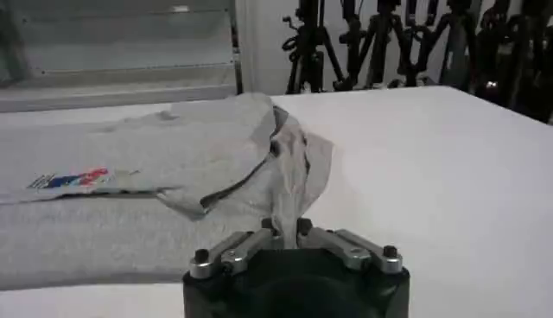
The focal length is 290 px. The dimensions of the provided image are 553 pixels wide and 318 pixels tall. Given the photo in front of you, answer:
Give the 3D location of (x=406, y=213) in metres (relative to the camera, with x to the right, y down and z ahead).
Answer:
(0.114, 0.044, 0.256)

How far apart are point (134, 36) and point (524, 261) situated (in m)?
1.412

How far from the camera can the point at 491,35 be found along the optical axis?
103.1 cm

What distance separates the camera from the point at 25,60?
1.139 metres

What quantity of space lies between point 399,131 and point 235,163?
0.241 meters

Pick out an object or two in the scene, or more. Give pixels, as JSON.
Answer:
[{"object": "fabric", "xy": [289, 185]}]

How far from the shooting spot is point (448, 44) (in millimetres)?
1049

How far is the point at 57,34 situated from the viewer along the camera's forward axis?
3.869ft

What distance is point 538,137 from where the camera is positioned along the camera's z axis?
0.390m

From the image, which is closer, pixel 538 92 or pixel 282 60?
pixel 538 92

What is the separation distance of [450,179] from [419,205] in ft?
0.222

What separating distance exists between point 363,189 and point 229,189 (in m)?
0.135

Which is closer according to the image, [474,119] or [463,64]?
[474,119]

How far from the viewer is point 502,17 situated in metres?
1.012

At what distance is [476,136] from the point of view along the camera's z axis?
39.5 cm

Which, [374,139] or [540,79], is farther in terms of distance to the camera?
[540,79]

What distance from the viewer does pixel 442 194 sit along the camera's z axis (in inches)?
11.05

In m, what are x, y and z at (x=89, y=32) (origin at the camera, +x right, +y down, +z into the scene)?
(-0.797, -0.551, 1.182)
